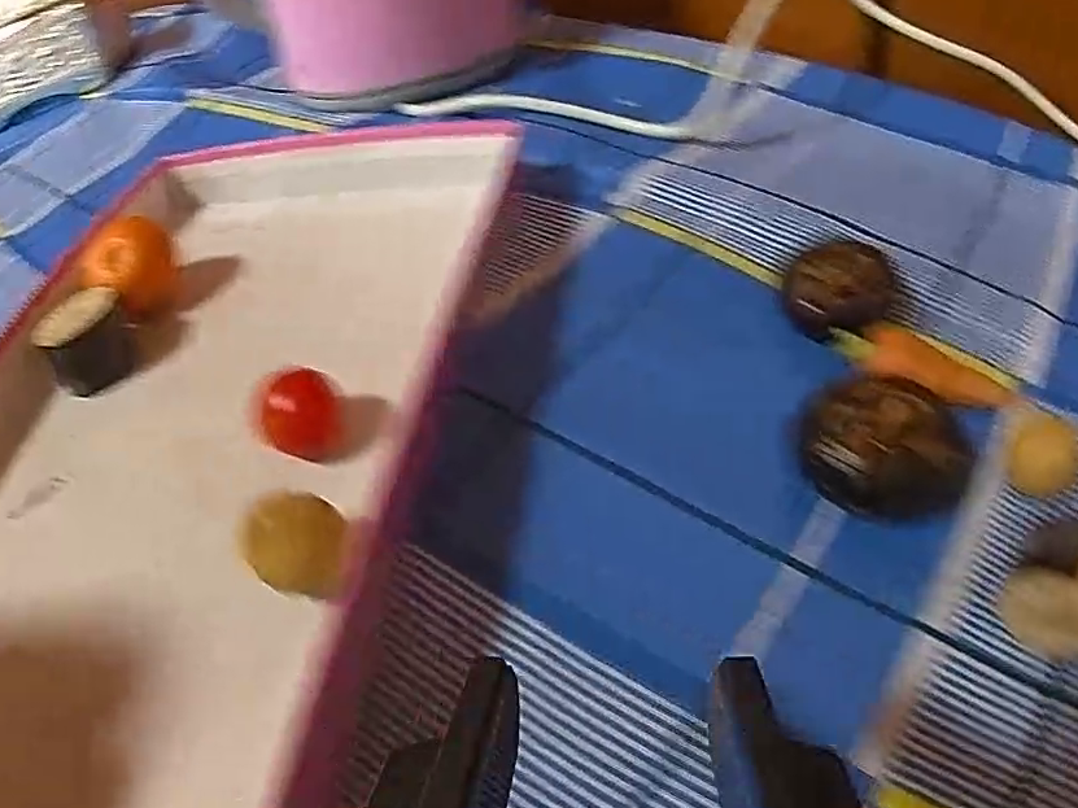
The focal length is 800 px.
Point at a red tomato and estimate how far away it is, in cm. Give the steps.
Location: (300, 409)
Opposite edges: (287, 456), (316, 369)
Span in pixels = sqrt((316 - 287)^2 + (456 - 369)^2) = 92 px
Real span ≈ 2.6 cm
Distance = focal length * real span / span in pixels = 800 * 2.6 / 92 = 22.6 cm
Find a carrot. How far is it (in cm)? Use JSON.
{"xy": [935, 367], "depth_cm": 23.6}
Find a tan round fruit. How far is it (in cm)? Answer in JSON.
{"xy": [293, 542], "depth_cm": 18.3}
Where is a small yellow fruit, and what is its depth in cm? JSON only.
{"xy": [1042, 454], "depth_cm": 21.0}
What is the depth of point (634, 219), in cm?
30.8
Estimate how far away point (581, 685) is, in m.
0.184
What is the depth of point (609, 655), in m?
0.189
